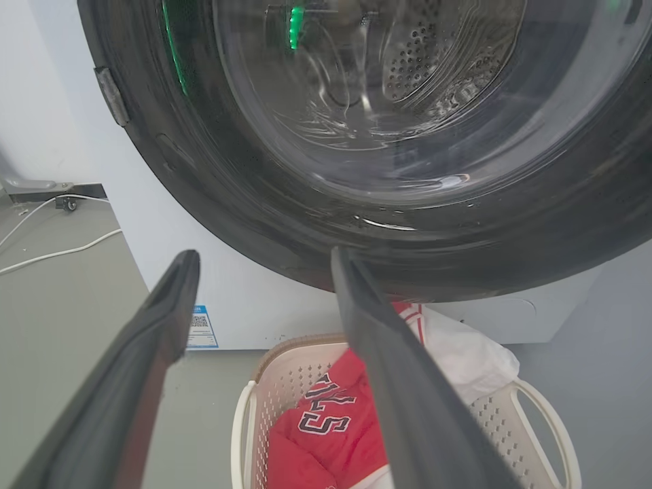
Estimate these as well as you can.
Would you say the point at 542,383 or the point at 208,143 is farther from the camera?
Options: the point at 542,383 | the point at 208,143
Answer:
the point at 542,383
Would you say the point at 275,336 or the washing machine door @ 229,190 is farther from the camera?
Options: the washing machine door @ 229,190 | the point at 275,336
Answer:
the point at 275,336
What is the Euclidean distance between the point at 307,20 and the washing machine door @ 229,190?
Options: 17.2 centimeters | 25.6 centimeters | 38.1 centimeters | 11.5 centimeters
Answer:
17.2 centimeters
